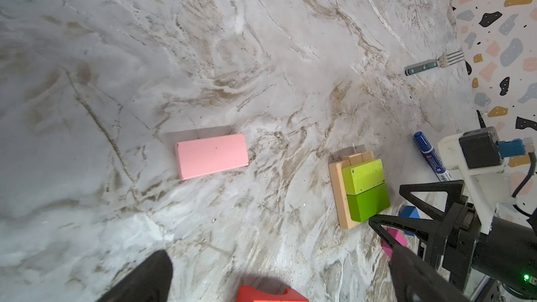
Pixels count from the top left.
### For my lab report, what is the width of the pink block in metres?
0.029 meters

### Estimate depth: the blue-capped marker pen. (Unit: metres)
0.402 meters

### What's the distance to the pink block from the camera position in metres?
0.200 meters

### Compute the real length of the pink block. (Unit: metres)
0.061 meters

